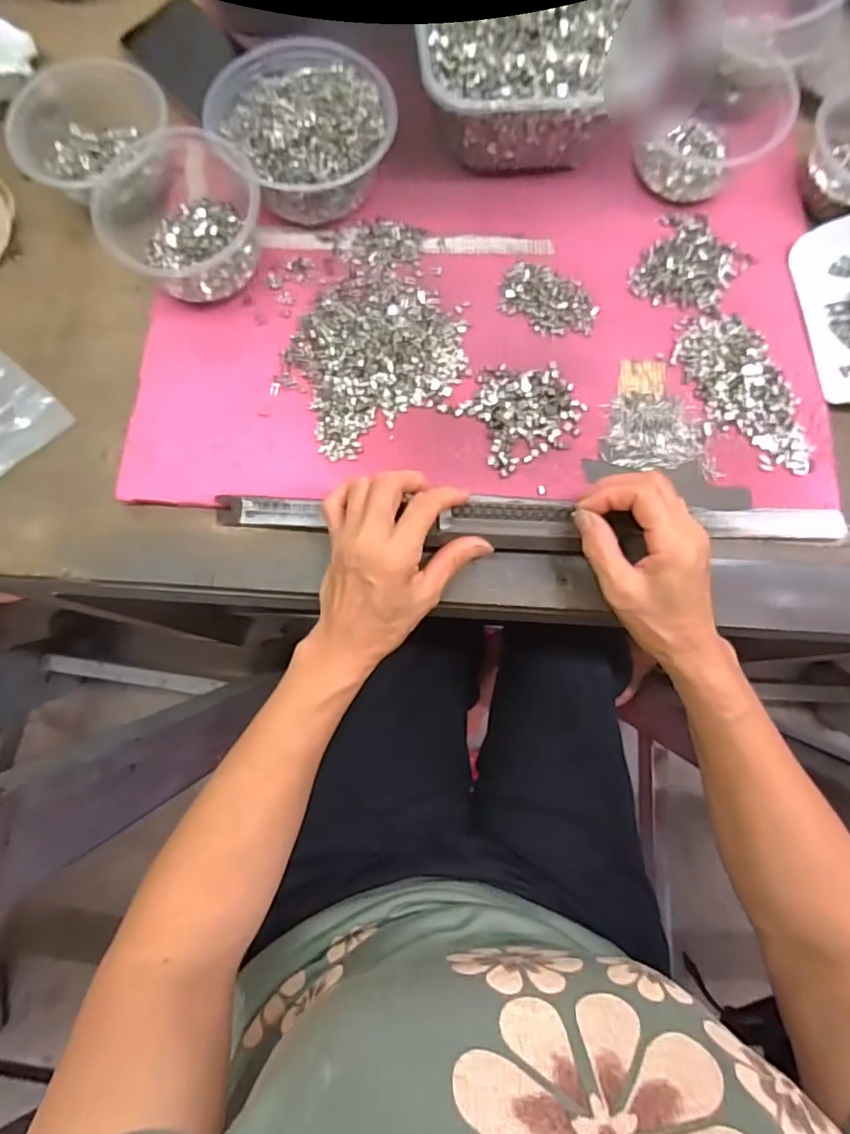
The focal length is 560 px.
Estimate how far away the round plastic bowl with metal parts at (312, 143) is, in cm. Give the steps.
Endpoints: (245, 52), (362, 203)
Actual size ≈ 14.9 cm
Apparent size = sqrt((362 - 245)^2 + (203 - 52)^2) = 191 px
Distance from the camera = focal length * actual size / apparent size = 560 * 14.9 / 191 = 43.7 cm
